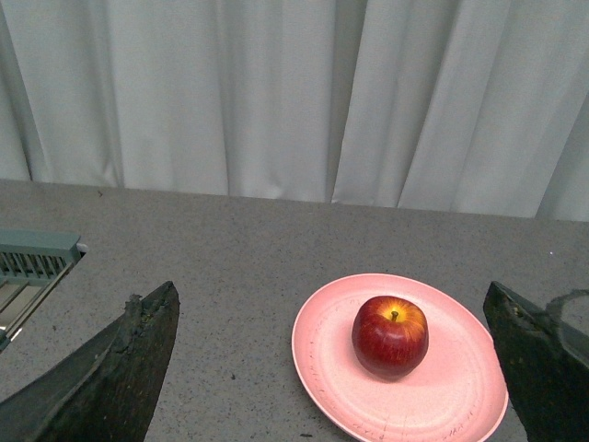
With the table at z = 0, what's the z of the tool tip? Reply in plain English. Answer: The tool tip's height over the table is 279 millimetres.
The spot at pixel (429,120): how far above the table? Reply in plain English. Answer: The spot at pixel (429,120) is 177 millimetres above the table.
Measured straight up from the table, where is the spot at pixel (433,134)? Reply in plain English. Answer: Measured up from the table, the spot at pixel (433,134) is at 154 millimetres.
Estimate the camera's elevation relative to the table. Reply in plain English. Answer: The camera is 350 millimetres above the table.
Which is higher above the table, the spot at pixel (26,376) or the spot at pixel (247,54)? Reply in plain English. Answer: The one that's higher is the spot at pixel (247,54).
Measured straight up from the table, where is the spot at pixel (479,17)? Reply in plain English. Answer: Relative to the table, the height of the spot at pixel (479,17) is 327 millimetres.
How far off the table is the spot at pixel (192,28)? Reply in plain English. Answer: Measured up from the table, the spot at pixel (192,28) is at 289 millimetres.
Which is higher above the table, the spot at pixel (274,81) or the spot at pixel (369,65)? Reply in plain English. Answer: Of the spot at pixel (274,81) and the spot at pixel (369,65), the spot at pixel (369,65) is higher.
